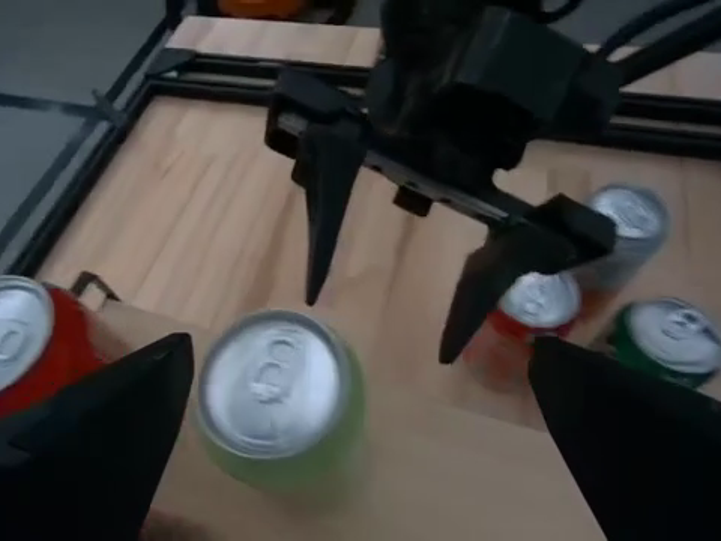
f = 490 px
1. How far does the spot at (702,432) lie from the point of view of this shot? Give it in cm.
~6.9 centimetres
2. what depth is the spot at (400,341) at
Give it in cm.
~45.1 centimetres
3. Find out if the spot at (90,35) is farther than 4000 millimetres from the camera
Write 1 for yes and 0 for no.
0
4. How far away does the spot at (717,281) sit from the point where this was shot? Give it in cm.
~47.4 centimetres
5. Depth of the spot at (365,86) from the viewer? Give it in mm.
~626 millimetres
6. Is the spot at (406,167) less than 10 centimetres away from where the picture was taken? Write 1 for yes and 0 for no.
0
